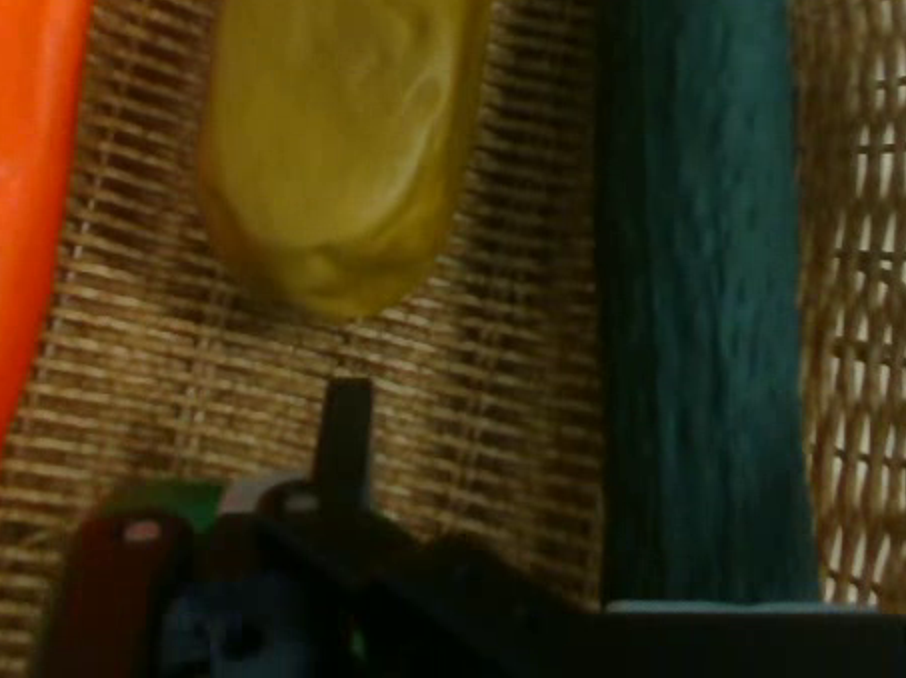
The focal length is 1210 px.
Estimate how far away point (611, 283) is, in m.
0.229
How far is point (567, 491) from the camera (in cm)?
25.6
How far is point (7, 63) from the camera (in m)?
0.228
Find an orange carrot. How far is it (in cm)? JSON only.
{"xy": [5, 79], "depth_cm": 22.8}
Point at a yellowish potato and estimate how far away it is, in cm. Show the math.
Position in the image: (347, 87)
Edge pixels: (208, 72), (479, 112)
Apparent span = √((479 - 208)² + (112 - 72)²) = 274 px
True span ≈ 5.2 cm
Depth = focal length · true span / apparent span = 1210 · 5.2 / 274 = 23.0 cm
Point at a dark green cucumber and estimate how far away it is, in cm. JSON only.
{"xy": [697, 121], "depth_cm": 22.3}
